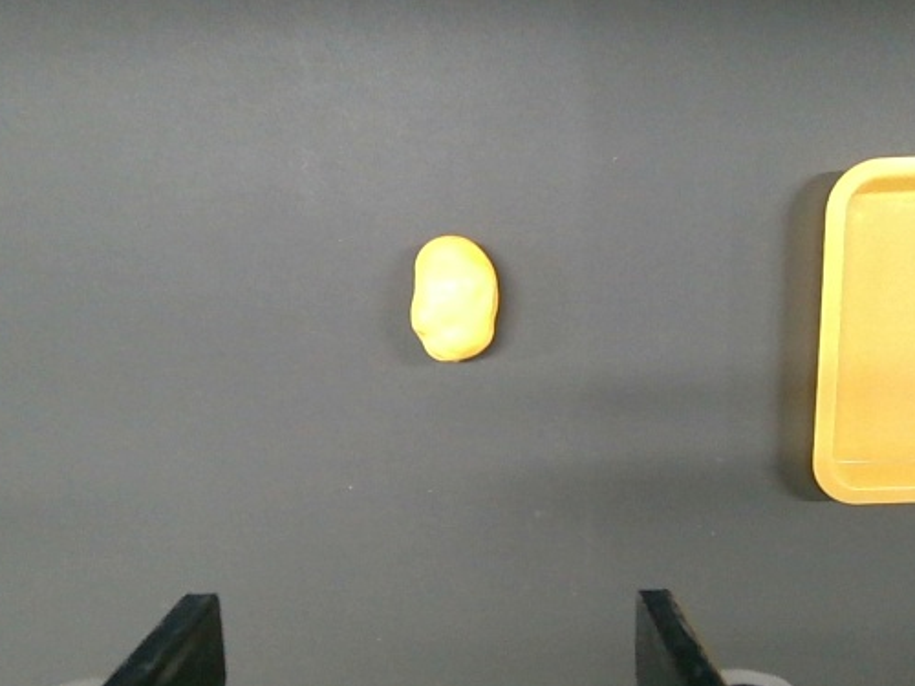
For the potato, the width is 7 cm.
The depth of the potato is 52 cm.
